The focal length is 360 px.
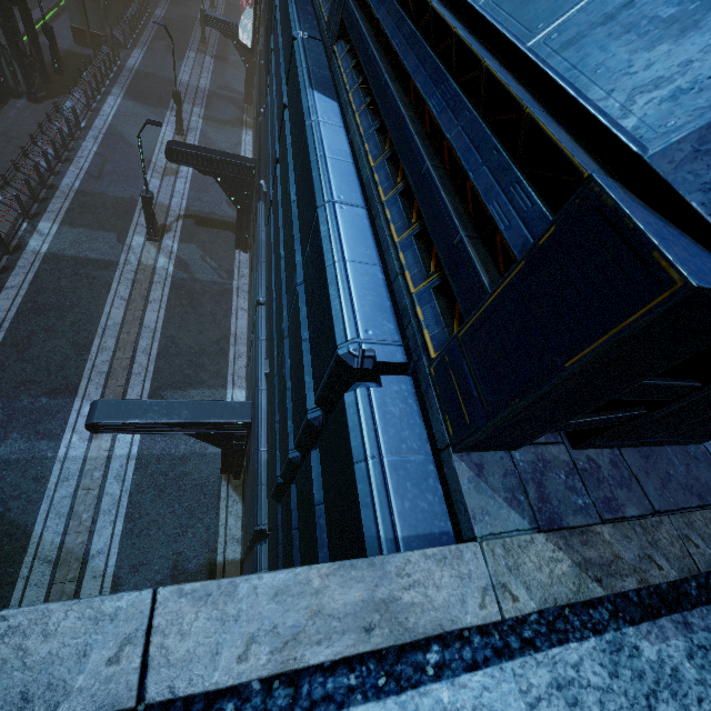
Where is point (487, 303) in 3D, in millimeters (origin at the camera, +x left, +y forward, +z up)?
(-593, 1601, 233)

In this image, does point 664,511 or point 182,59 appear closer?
point 664,511

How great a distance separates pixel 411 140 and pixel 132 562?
13.2 metres

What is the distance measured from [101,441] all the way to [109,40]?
30.6 m

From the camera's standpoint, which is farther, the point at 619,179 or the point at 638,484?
the point at 638,484

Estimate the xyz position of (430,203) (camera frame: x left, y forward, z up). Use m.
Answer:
(-0.45, 2.14, 0.91)

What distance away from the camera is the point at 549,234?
130 centimetres

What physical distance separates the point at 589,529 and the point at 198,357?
50.5 feet

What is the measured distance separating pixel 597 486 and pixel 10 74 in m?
31.8

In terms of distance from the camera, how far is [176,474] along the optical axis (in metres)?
12.2

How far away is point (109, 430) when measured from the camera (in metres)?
8.31

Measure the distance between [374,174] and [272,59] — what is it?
383 inches

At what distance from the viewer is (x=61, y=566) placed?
1002 centimetres

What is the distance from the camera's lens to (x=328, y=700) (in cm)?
114

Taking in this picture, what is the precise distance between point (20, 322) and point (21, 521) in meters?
7.52

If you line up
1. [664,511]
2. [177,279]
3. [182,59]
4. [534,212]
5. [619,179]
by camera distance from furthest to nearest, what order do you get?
[182,59]
[177,279]
[664,511]
[534,212]
[619,179]

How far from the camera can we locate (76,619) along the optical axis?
1034mm

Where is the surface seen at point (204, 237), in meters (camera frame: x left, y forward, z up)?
(8.09, 19.09, 6.35)

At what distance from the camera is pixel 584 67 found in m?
1.36

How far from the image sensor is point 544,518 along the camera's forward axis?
1731 mm

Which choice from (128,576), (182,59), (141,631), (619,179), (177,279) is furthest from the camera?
(182,59)

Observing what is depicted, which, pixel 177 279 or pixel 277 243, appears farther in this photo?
pixel 177 279

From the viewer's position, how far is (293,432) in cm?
354
